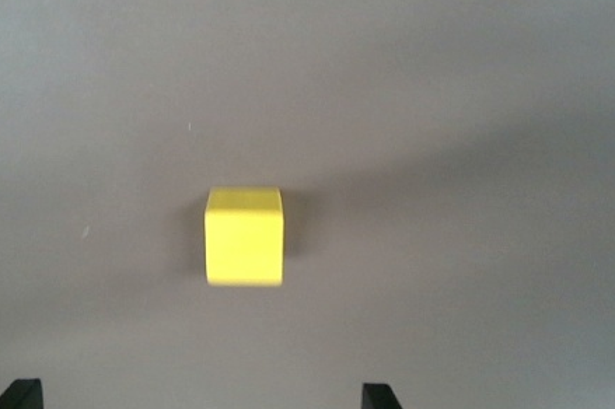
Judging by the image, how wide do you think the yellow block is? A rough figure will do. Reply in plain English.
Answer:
Looks like 49 millimeters.
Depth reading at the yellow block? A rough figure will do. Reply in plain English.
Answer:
The depth is 348 millimeters.
